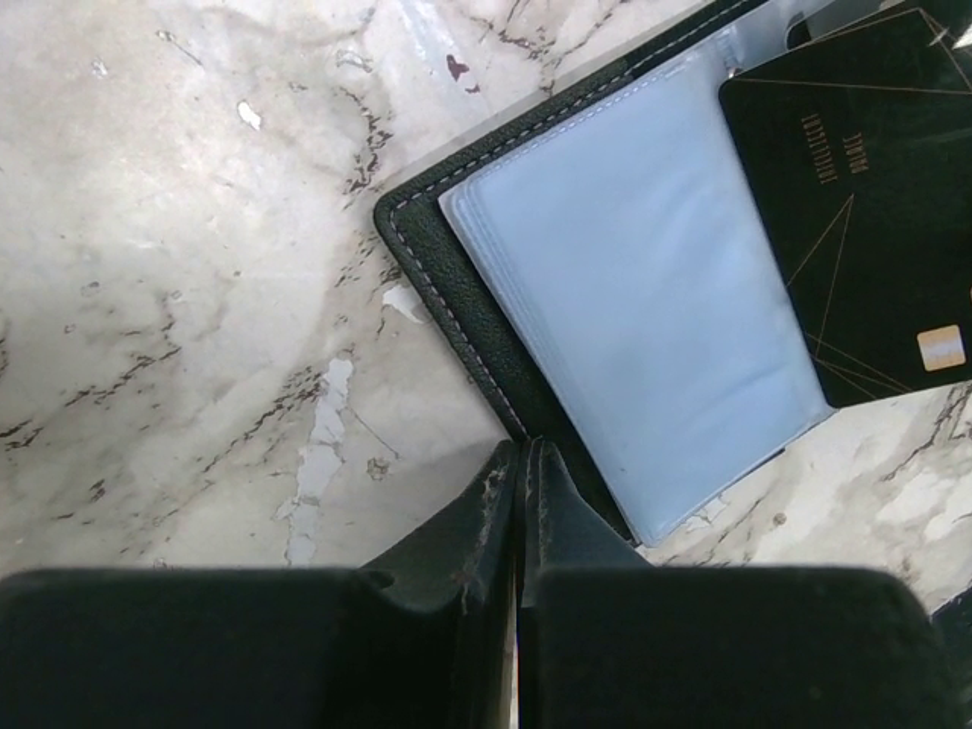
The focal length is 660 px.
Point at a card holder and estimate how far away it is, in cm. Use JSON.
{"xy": [577, 239], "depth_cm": 13.7}
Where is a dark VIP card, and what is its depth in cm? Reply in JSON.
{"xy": [886, 129], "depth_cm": 12.8}
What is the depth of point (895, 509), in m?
0.195
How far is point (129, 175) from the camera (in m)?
0.116
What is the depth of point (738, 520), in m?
0.179
